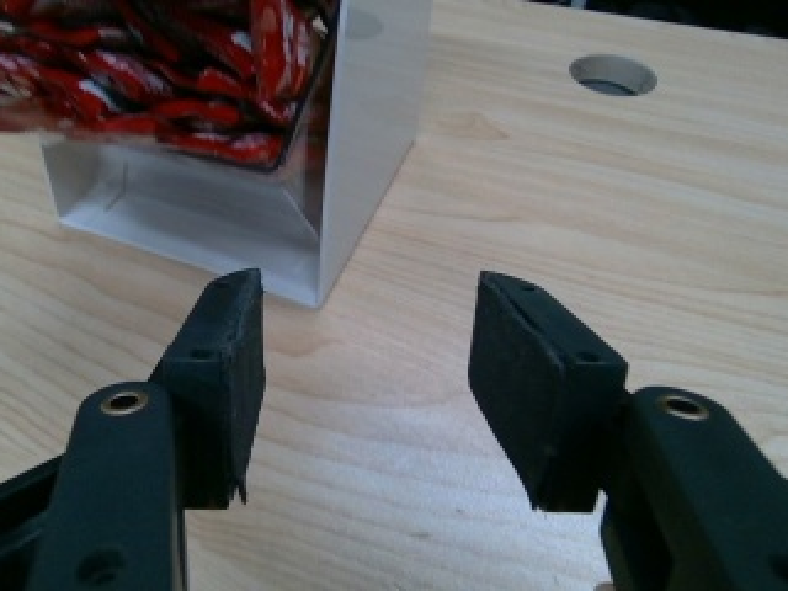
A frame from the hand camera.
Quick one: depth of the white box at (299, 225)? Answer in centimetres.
24.2 cm
